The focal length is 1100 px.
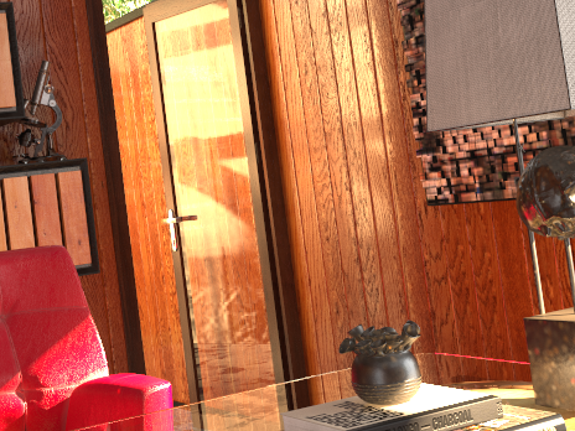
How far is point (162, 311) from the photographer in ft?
18.0

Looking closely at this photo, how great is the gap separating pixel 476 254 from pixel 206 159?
5.09 ft

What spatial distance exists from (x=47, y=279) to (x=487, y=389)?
117 cm

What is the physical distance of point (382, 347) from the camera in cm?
160

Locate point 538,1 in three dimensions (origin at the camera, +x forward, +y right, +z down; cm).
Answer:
(161, 36, -31)

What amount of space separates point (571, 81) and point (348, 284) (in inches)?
101

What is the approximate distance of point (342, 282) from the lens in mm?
4136

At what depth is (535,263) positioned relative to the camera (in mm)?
1888

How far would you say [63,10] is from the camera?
156 inches

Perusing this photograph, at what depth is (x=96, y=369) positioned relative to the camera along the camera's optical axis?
262 cm

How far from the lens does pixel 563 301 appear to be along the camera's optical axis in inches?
127

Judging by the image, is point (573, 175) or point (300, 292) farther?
point (300, 292)

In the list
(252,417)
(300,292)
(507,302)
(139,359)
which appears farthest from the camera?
(300,292)

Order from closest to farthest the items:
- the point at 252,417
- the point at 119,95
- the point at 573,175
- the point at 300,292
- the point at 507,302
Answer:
the point at 573,175, the point at 252,417, the point at 507,302, the point at 300,292, the point at 119,95

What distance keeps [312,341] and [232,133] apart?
2.97 ft

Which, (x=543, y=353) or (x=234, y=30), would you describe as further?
(x=234, y=30)

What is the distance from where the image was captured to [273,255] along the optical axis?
446cm

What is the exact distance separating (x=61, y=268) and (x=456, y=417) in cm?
137

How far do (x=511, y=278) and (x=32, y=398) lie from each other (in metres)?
1.50

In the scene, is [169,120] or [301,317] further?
[169,120]

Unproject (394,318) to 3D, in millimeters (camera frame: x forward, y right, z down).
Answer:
(3899, 367, 354)

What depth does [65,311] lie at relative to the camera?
267cm

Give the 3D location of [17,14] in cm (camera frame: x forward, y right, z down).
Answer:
(386, -97, -72)
